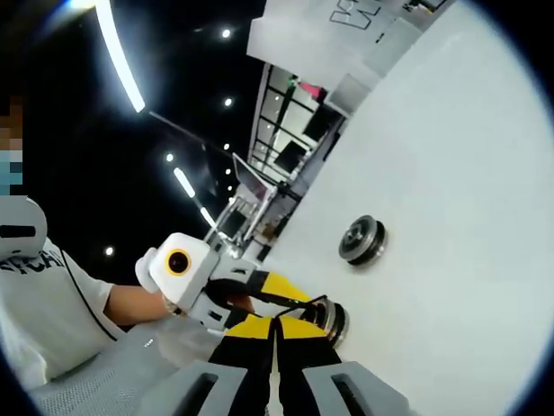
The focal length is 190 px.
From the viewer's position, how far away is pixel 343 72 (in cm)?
184.1

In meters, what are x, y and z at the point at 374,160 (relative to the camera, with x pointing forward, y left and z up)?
(0.259, -0.149, 0.075)

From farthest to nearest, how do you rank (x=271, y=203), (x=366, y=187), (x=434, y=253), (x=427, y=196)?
1. (x=271, y=203)
2. (x=366, y=187)
3. (x=427, y=196)
4. (x=434, y=253)

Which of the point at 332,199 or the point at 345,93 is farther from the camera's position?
the point at 345,93

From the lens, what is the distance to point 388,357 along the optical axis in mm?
60

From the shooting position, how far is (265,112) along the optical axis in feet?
12.718

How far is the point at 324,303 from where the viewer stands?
11.8 centimetres

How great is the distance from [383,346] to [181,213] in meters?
4.520

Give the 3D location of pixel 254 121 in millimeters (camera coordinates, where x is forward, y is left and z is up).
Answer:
(4138, 509, 2056)

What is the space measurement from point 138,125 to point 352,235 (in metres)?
2.724

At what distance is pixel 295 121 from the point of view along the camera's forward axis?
3.732 m

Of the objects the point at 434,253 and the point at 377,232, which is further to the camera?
the point at 377,232

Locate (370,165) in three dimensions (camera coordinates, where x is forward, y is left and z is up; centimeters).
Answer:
(26.3, -14.4, 6.8)

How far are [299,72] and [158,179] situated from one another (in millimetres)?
2763

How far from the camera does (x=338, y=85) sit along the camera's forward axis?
141.3cm

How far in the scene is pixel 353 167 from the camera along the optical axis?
1.114ft

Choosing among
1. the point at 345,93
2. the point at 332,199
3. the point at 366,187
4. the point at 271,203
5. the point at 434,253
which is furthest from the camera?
the point at 345,93

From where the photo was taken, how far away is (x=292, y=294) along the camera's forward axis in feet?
0.434

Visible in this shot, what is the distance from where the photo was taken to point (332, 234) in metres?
0.244

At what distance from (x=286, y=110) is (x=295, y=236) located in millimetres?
3802

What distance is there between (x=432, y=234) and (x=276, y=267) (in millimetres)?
357

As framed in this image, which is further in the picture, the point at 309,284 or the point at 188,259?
the point at 309,284

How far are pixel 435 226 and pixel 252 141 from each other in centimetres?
508.8
